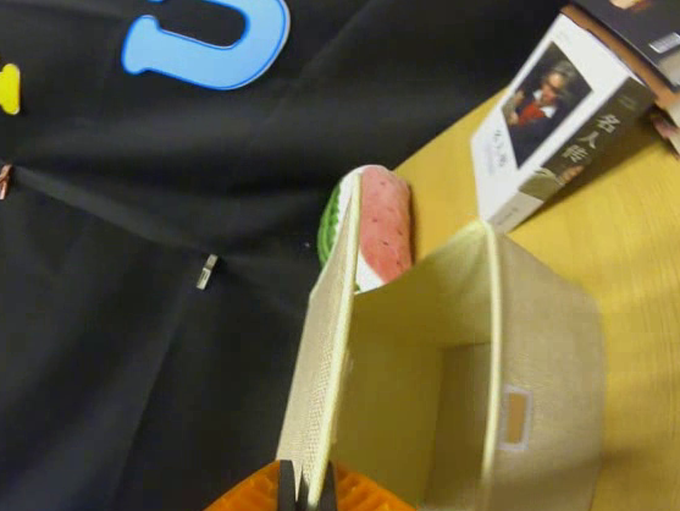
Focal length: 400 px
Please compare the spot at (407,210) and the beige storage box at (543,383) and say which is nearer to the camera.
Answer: The beige storage box at (543,383)
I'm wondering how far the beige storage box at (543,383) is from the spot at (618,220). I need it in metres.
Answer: 0.228 metres
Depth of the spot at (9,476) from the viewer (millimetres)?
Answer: 535 millimetres
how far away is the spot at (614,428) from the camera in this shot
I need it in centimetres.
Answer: 23.2 centimetres
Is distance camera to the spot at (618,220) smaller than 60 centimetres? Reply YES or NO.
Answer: YES
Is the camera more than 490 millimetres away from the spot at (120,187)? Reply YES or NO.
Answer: YES
